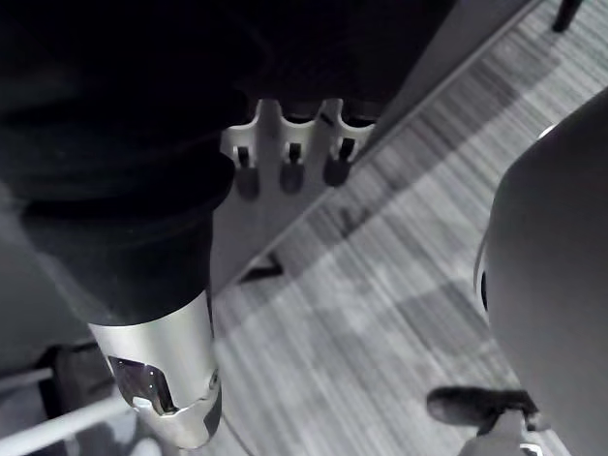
- Looking at this photo, is the surface at x=308, y=252 or the surface at x=467, y=313 farther from where the picture was taken?
= surface at x=308, y=252
- Looking at this photo, is the surface at x=481, y=160 or the surface at x=276, y=268 farther from where the picture was taken?
= surface at x=276, y=268
- Looking at this photo, is the surface at x=355, y=78 or the surface at x=471, y=130 farther from where the picture was taken?
= surface at x=471, y=130
- Depth reading at the surface at x=386, y=163? (Unit: inches) Just the number.
= 25.6
- For the log: distance between the surface at x=276, y=268 and the surface at x=471, y=130? (Unit: inches) Just the number.
= 21.3
- How distant is the surface at x=481, y=160 from the surface at x=467, y=313? (Unit: inches) Just the number.
= 11.4
